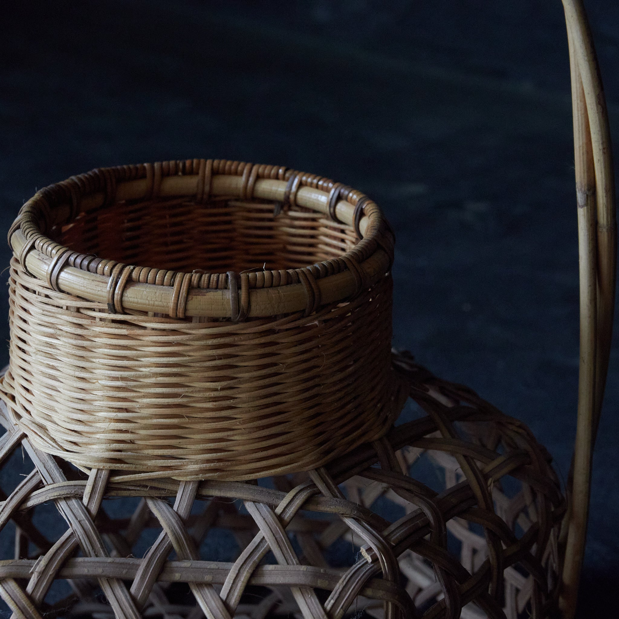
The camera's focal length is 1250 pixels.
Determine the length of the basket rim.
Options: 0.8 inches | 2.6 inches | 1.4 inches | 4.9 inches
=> 4.9 inches
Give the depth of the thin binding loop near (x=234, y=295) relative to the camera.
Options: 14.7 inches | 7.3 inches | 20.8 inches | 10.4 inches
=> 14.7 inches
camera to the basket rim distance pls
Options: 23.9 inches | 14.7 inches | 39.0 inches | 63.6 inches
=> 14.7 inches
